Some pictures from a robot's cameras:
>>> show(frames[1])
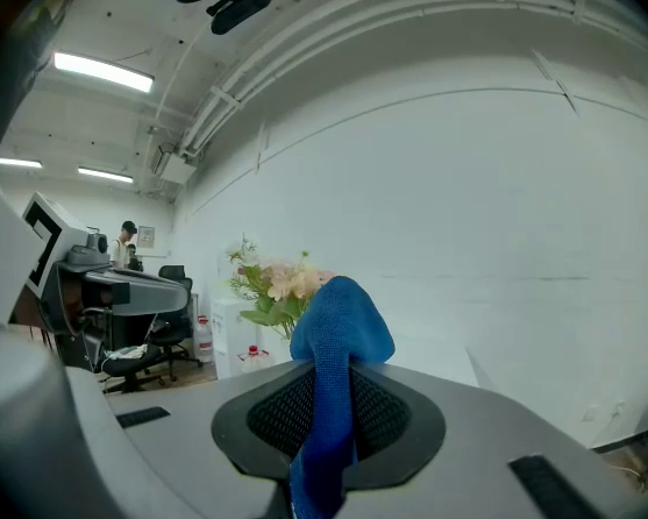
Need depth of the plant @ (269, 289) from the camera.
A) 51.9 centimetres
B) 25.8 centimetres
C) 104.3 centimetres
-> B) 25.8 centimetres
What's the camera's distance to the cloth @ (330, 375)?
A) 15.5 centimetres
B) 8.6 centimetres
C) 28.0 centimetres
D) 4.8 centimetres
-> B) 8.6 centimetres
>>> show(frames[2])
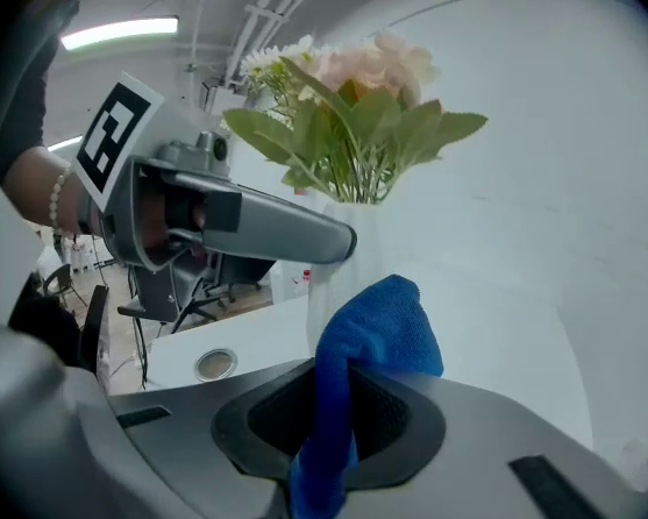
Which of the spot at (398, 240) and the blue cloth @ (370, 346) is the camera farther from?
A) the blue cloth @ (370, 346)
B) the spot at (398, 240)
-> B) the spot at (398, 240)
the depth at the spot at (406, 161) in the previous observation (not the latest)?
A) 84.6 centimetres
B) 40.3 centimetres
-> A) 84.6 centimetres
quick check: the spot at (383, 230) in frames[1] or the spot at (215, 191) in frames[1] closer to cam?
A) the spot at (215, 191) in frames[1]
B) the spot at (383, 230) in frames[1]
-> B) the spot at (383, 230) in frames[1]
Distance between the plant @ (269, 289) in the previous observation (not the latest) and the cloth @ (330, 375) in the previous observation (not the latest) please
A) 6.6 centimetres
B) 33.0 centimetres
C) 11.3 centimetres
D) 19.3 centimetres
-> D) 19.3 centimetres
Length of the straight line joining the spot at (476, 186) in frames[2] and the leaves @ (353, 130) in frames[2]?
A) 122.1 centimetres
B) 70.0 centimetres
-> B) 70.0 centimetres
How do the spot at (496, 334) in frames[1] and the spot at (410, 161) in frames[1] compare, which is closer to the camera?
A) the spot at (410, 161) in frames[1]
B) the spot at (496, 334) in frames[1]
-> B) the spot at (496, 334) in frames[1]
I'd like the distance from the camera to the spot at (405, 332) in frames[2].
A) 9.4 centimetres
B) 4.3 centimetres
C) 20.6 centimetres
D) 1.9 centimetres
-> A) 9.4 centimetres
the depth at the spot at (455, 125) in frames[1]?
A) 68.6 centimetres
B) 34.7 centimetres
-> A) 68.6 centimetres
